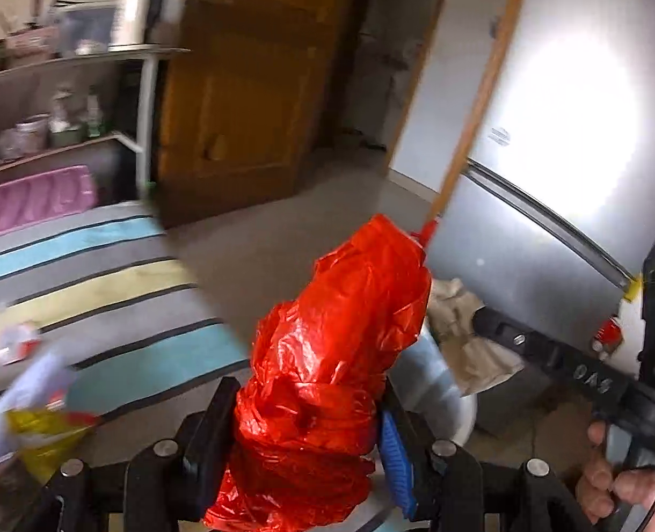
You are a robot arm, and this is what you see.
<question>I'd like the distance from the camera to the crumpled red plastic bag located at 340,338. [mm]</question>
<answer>87</answer>
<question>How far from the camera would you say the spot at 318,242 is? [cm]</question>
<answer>145.9</answer>
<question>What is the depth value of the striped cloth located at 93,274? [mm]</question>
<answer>264</answer>
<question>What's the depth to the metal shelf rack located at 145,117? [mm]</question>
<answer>811</answer>
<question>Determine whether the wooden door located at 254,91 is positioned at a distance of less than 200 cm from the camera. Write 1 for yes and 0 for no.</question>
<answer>1</answer>
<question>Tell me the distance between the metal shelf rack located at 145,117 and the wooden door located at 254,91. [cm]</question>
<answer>52.2</answer>
